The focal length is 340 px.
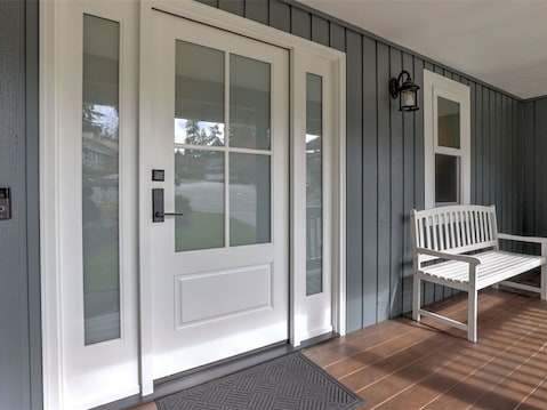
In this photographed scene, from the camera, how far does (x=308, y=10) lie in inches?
88.6

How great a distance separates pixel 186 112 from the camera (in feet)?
6.42

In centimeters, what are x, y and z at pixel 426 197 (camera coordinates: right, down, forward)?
(142, -7, 299)

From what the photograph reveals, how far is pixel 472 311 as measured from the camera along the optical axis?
2252 millimetres

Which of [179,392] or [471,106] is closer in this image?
[179,392]

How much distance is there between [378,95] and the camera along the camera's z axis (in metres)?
2.64

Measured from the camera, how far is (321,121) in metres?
2.41

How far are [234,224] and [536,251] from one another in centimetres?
421

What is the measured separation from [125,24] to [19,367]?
1.66 meters

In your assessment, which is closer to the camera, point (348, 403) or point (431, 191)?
point (348, 403)

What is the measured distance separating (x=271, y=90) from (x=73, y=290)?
158cm

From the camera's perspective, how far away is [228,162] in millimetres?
2081

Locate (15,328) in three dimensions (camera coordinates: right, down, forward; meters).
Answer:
(-1.10, 0.53, 1.54)

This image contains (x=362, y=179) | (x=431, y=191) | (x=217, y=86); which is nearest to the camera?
(x=217, y=86)

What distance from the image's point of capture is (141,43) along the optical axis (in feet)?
5.81

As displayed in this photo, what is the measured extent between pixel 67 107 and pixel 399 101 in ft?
7.60

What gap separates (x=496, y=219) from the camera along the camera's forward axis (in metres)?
3.48

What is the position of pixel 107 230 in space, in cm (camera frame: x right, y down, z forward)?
(-82, 12, 175)

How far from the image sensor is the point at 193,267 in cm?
199

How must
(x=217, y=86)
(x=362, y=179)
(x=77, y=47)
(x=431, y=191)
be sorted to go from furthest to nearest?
1. (x=431, y=191)
2. (x=362, y=179)
3. (x=217, y=86)
4. (x=77, y=47)

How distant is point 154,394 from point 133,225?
89cm

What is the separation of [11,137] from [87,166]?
0.29 metres
